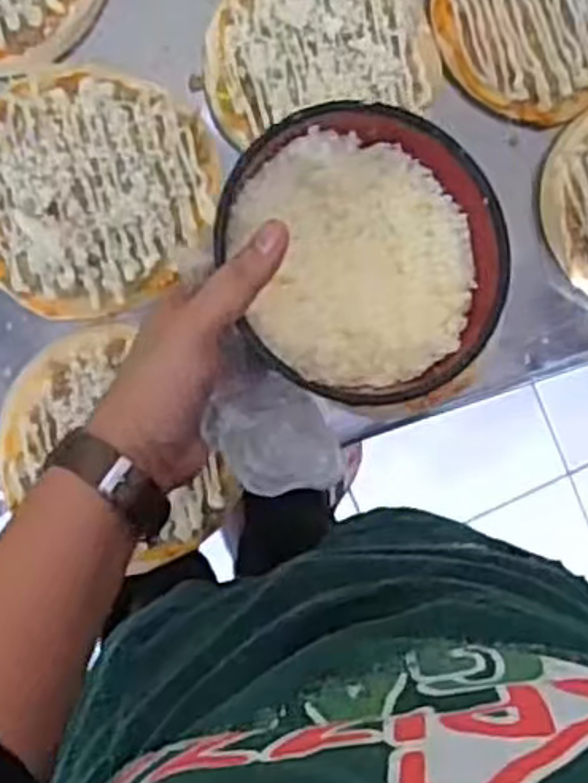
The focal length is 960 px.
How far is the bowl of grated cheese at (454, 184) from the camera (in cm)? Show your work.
Opposite edges: (361, 101), (361, 409)
Physical span ≈ 15.1 cm
Span in pixels = 409 − 101 = 308 px
Distance = focal length × physical span / span in pixels = 960 × 15.1 / 308 = 47.1 cm
